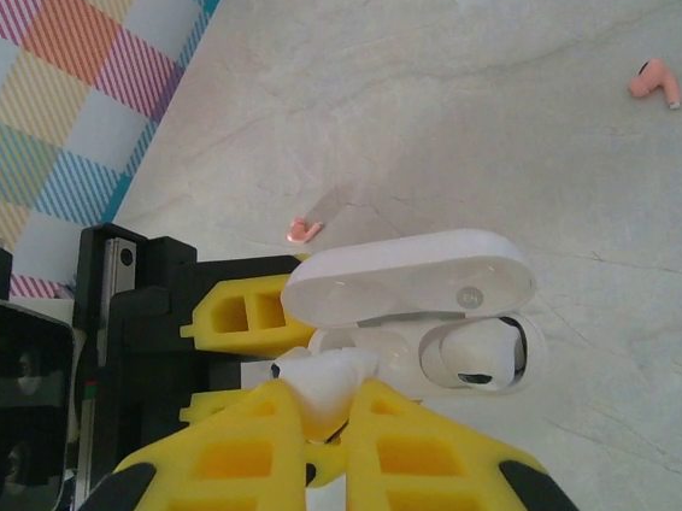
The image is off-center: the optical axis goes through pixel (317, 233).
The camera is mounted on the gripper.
(1) the fingertips are the origin. camera axes are x forward, y left, z up. where is the pink earbud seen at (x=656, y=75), in centimeters?
Solution: (18.4, -19.9, 12.8)
